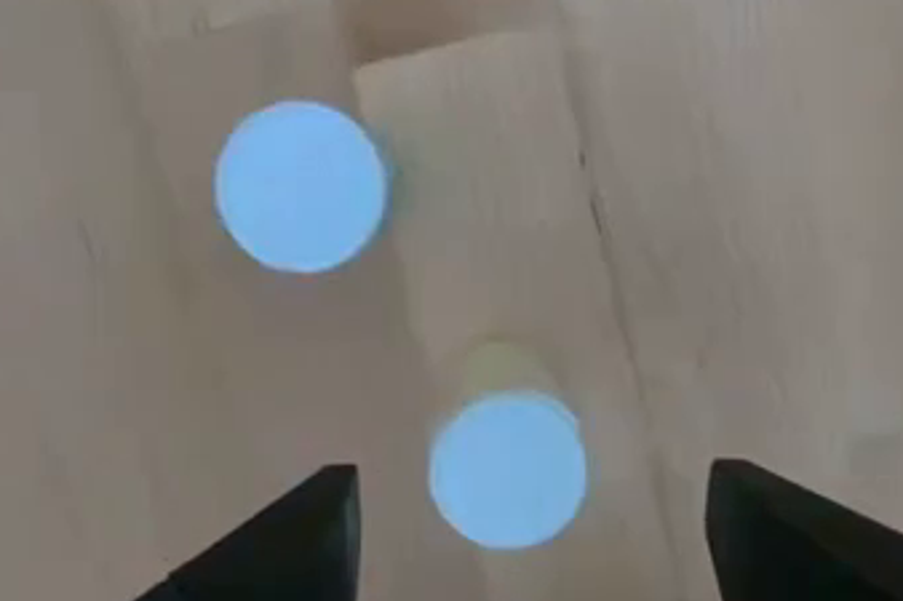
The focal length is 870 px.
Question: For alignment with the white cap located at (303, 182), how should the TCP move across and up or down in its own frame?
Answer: The gripper should go 3.5 cm to the left and 3.4 cm up.

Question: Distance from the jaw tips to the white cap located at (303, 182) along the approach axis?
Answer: It's 3.5 cm.

